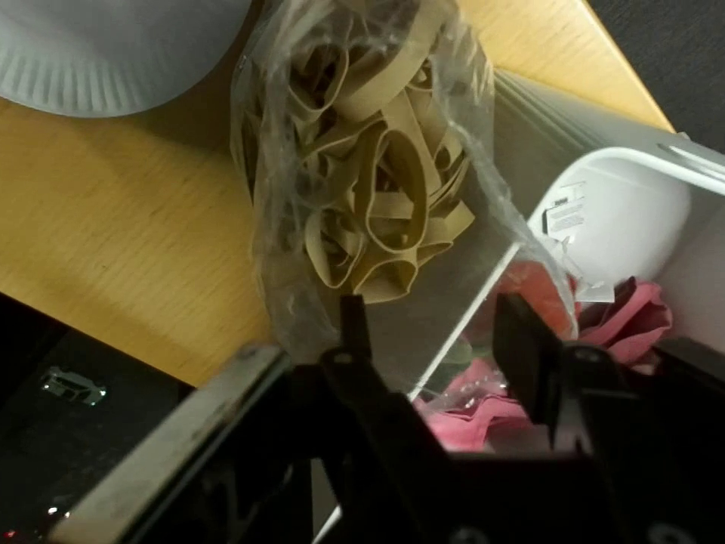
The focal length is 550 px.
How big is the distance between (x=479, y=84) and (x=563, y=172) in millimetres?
65

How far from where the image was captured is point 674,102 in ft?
4.566

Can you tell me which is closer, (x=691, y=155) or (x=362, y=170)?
(x=362, y=170)

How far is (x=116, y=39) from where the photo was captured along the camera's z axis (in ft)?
1.119

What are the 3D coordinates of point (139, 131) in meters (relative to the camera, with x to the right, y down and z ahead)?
(-0.156, -0.099, 0.382)

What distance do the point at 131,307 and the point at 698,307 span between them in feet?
1.655

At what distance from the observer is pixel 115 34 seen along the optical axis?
1.113 ft

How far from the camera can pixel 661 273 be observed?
1.779 ft

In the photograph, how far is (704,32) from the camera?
1.287m

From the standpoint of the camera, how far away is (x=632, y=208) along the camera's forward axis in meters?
0.492

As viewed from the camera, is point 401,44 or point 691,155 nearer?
point 401,44

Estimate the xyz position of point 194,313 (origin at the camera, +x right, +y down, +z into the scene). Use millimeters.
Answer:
(-149, 37, 485)

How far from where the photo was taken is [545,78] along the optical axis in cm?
41.0

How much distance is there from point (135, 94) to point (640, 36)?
49.56 inches

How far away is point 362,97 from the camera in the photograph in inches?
8.67

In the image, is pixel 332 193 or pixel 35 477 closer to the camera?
pixel 332 193

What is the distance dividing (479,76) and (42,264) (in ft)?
1.220

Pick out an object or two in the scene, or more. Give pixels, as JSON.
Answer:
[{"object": "tan bands", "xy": [411, 128]}]
